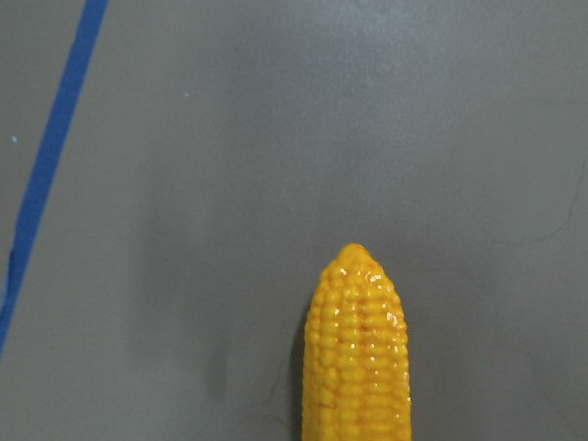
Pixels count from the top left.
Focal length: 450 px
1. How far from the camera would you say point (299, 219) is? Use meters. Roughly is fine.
0.21 meters.
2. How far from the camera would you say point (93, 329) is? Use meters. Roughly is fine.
0.20 meters.
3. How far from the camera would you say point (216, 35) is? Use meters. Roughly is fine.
0.22 meters.
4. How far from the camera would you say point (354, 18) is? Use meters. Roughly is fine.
0.22 meters.
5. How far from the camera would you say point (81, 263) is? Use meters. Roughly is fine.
0.21 meters.
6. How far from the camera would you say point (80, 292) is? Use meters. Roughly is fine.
0.20 meters.
